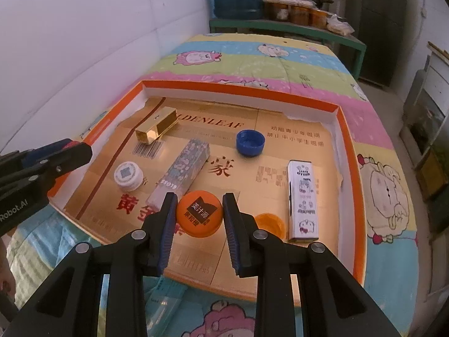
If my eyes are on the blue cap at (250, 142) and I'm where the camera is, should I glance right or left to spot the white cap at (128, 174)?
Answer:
left
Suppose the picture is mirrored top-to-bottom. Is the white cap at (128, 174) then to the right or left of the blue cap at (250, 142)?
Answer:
left
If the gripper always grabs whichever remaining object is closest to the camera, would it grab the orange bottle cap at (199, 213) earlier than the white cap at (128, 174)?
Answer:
yes
